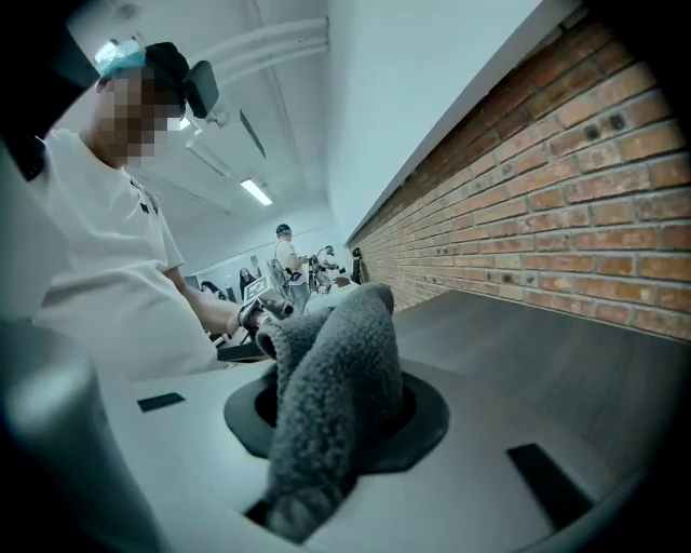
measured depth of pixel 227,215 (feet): 13.4
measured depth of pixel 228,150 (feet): 5.9
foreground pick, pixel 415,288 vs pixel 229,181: pixel 415,288
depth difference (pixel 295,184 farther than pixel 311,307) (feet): 6.2
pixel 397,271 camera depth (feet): 5.1
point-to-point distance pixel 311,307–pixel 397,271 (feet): 3.1
